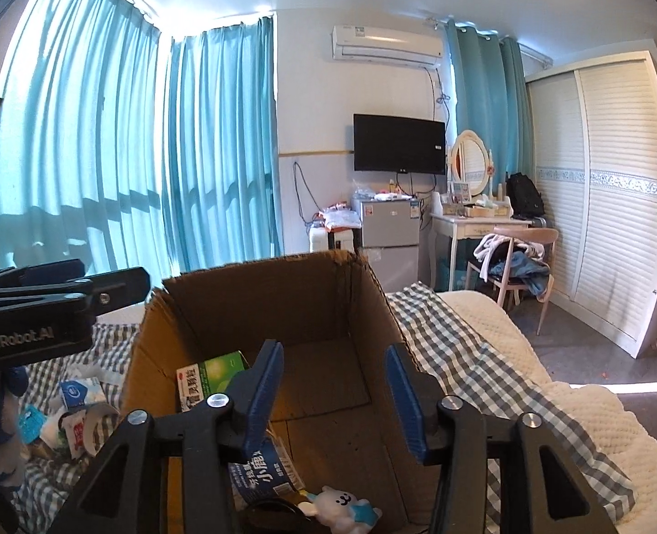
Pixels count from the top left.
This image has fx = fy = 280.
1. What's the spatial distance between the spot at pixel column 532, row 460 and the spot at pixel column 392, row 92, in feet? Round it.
8 feet
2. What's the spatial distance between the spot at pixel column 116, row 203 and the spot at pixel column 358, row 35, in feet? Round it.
6 feet
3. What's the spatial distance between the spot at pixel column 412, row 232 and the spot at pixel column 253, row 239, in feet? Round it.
4 feet
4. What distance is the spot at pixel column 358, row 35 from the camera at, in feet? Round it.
5 feet
